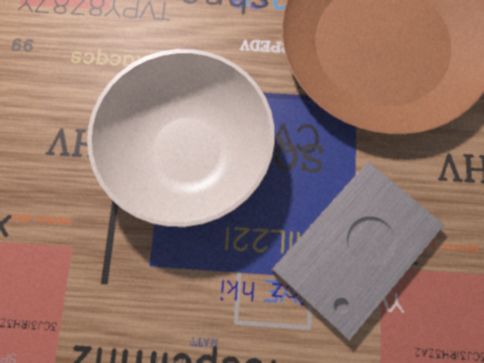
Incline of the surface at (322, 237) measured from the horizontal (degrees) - 0 degrees
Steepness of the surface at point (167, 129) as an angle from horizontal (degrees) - 0 degrees
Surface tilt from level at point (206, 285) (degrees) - 0 degrees
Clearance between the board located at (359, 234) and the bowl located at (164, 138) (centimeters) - 5 centimetres
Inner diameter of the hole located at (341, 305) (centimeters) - 1 centimetre
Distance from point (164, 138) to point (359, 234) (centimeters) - 17 centimetres
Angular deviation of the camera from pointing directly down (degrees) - 14 degrees
